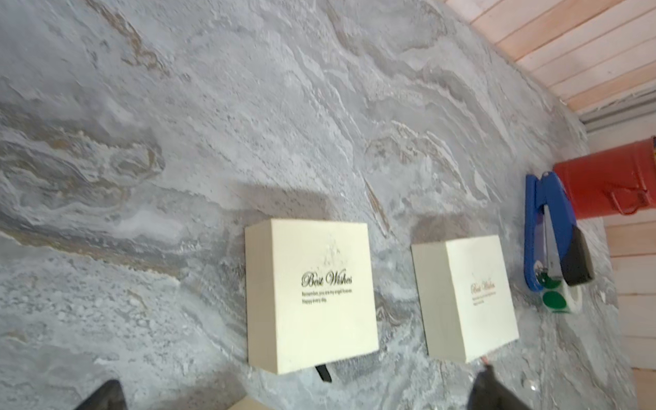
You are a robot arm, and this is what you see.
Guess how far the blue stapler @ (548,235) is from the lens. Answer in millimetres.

459 millimetres

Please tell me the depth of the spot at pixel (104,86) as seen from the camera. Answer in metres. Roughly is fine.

0.18 metres

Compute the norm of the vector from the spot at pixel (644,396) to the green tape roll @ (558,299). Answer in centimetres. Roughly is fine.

39 centimetres

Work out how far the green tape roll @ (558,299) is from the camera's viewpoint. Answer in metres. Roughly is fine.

0.45 metres

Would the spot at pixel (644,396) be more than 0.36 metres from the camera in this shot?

Yes

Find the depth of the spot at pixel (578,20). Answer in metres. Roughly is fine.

0.53 metres

